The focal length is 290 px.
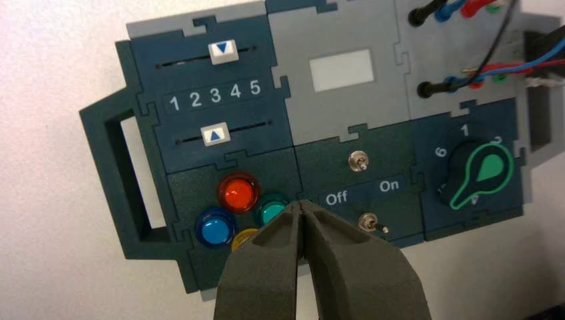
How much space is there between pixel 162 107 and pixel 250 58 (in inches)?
2.91

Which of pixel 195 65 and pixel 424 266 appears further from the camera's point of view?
pixel 424 266

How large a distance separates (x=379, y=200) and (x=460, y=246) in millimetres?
188

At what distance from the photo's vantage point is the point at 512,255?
364 mm

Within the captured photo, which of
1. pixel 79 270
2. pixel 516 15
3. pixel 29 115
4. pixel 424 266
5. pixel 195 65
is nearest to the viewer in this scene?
pixel 195 65

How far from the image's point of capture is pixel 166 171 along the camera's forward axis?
0.218 meters

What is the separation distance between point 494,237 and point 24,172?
53.1 cm

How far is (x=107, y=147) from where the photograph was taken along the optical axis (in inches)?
8.26

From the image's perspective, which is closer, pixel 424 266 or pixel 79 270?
pixel 79 270

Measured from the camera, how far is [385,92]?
23.2 cm

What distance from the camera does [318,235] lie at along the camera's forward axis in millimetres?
99

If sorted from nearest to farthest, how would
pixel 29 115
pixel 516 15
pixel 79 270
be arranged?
1. pixel 516 15
2. pixel 29 115
3. pixel 79 270

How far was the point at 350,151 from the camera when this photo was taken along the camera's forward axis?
0.236 m

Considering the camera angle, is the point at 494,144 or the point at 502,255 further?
the point at 502,255

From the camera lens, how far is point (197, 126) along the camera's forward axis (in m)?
0.216

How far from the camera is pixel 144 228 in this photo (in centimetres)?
23.2

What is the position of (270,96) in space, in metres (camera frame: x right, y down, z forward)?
(-0.008, -0.050, 0.221)

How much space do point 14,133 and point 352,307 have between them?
0.350 meters

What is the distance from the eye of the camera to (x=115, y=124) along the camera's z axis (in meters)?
0.218

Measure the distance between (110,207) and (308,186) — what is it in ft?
0.500

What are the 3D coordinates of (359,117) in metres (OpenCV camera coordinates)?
(0.063, -0.036, 0.232)

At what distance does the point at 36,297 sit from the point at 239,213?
0.844 feet

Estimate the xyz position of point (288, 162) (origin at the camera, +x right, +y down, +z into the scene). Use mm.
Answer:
(5, 1, 230)
